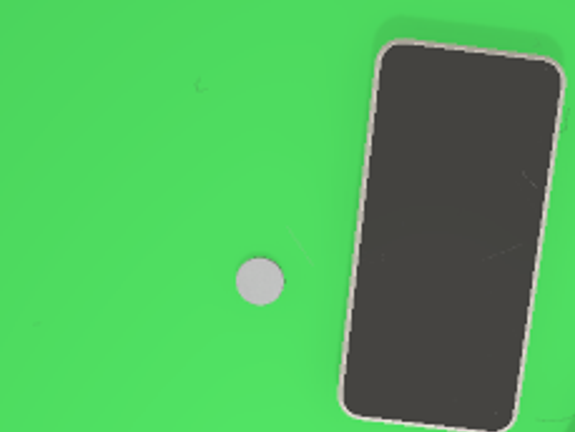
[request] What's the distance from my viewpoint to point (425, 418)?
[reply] 32.2 cm
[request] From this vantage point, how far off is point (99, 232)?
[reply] 34.1 cm
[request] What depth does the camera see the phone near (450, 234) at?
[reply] 31.3 cm
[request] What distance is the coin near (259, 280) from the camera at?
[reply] 33.2 cm
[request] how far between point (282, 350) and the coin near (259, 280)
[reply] 3.0 cm
